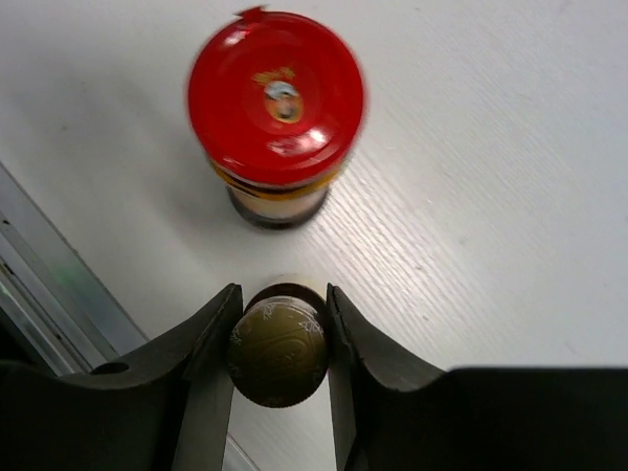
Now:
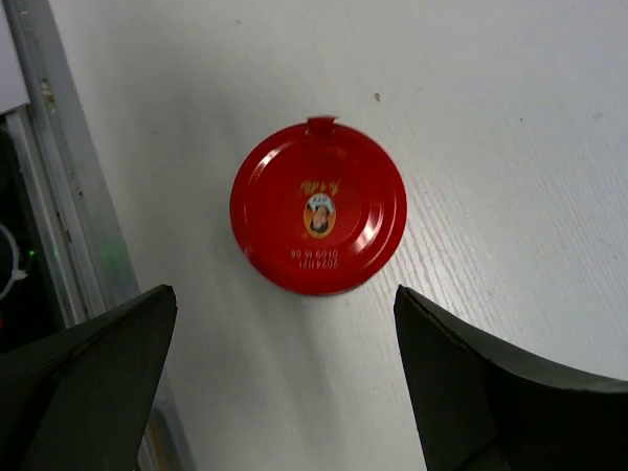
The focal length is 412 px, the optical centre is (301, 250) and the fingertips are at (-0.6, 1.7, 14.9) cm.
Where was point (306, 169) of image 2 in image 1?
[254, 60]
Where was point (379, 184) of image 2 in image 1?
[331, 59]
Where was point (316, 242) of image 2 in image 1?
[291, 129]
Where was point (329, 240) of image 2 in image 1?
[302, 124]
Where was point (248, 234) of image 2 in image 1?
[222, 148]
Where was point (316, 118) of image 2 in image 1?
[246, 10]
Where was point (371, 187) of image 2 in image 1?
[324, 64]
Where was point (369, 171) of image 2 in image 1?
[316, 46]
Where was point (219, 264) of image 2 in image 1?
[179, 231]
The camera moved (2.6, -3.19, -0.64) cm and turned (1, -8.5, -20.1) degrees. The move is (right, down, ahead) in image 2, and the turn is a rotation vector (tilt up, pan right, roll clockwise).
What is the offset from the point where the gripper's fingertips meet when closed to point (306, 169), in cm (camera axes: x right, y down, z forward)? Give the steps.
In image 1: (254, 60)
Lens distortion: small
Without the rotation = (254, 60) rotated by (-1, 8.5, 20.1) degrees = (381, 73)
Shift in y = 73 − 169 = -96 px
Pixels from centre = 73 − 250 = -177 px
Depth = (focal length × move down − pixels from centre × move ahead) / shift = (412 × (-3.19) − (-177) × (-0.64)) / (-96) = (-1314.28 − 113.28) / (-96) = -1427.56 / (-96) = 14.9 cm
Right of the camera = (x − centre x) × depth / focal length = (306 − 301) × 14.9 / 412 = 0.2 cm
Down from the camera = (y − centre y) × depth / focal length = (169 − 250) × 14.9 / 412 = -2.9 cm
From the fingertips = (right, down, depth) − fingertips = (0.2, -2.9, 14.9) − (-0.6, 1.7, 14.9) = (0.8, -4.6, 0.0) cm
Between the fingers? no
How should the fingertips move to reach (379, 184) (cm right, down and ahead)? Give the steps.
In image 1: (331, 59)
Lens distortion: small
Without the rotation = (331, 59) rotated by (-1, 8.5, 20.1) degrees = (457, 94)
Shift in y = 94 − 184 = -90 px
Pixels from centre = 94 − 250 = -156 px
Depth = (focal length × move down − pixels from centre × move ahead) / shift = (412 × (-3.19) − (-156) × (-0.64)) / (-90) = (-1314.28 − 99.84) / (-90) = -1414.12 / (-90) = 15.7 cm
Right of the camera = (x − centre x) × depth / focal length = (379 − 301) × 15.7 / 412 = 3.0 cm
Down from the camera = (y − centre y) × depth / focal length = (184 − 250) × 15.7 / 412 = -2.5 cm
From the fingertips = (right, down, depth) − fingertips = (3.0, -2.5, 15.7) − (-0.6, 1.7, 14.9) = (3.6, -4.2, 0.8) cm
Between the fingers? no
